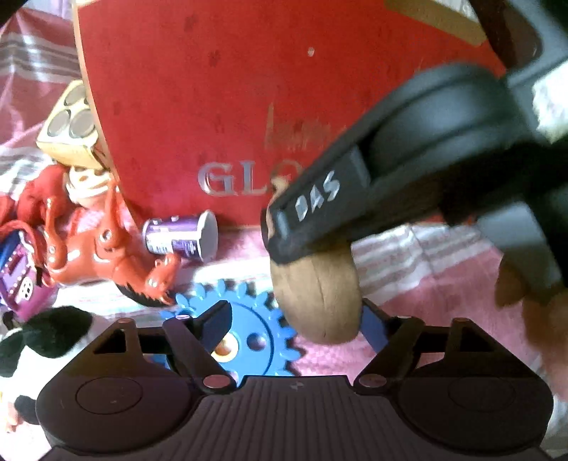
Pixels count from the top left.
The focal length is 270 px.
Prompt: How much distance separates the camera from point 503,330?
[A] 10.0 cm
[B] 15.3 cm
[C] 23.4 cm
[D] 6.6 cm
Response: [C] 23.4 cm

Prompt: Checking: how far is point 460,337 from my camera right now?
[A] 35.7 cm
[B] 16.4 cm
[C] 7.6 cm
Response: [C] 7.6 cm

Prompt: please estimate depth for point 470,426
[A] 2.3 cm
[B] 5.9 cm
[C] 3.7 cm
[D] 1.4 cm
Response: [C] 3.7 cm

